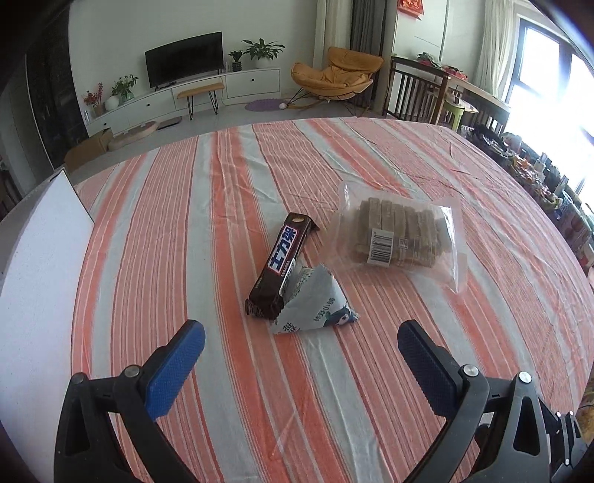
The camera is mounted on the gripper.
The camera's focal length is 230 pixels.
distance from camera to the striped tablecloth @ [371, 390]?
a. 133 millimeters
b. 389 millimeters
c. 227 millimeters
a

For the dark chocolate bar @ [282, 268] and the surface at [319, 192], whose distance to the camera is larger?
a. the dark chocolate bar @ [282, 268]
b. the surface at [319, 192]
b

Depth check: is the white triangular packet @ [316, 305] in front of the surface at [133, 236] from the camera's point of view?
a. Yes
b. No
a

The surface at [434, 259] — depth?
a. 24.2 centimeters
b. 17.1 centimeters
b

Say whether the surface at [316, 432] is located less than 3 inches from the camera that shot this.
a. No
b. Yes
a

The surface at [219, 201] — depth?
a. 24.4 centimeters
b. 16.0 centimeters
a

